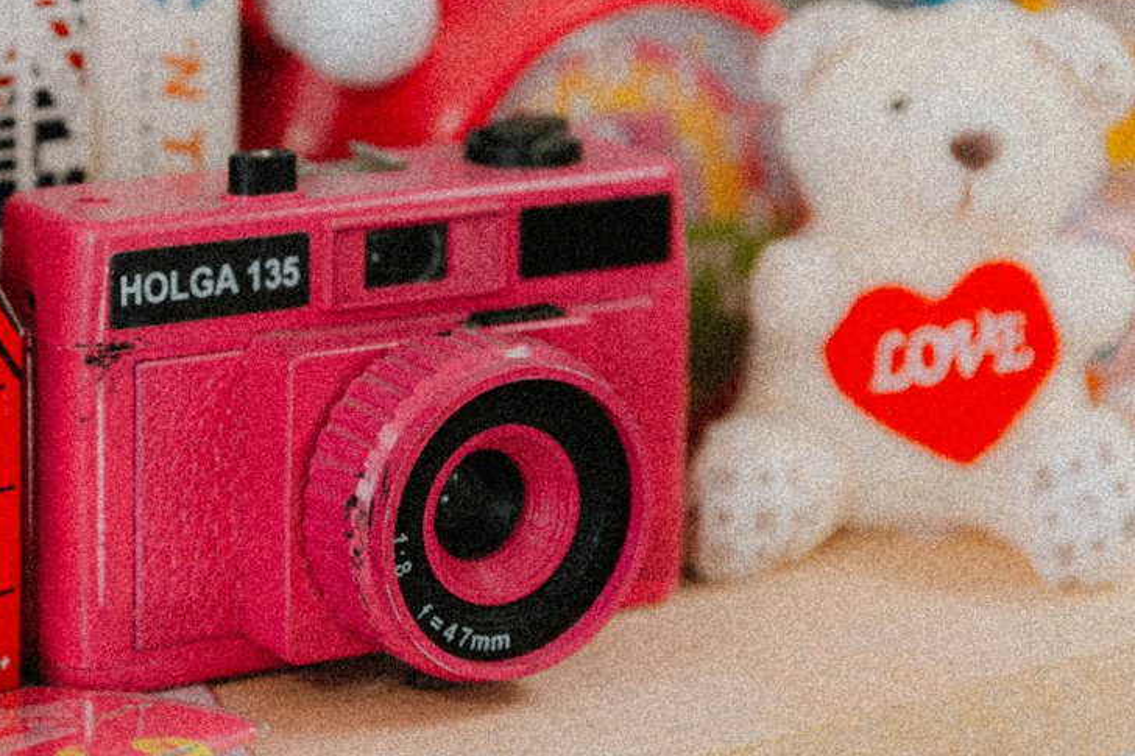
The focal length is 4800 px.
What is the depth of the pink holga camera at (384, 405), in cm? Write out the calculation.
Endpoints: (32, 401), (685, 401)
Real size ~ 10.2 cm
Apparent size = 685 - 32 = 653 px
Distance = focal length * real size / apparent size = 4800 * 10.2 / 653 = 75.0 cm
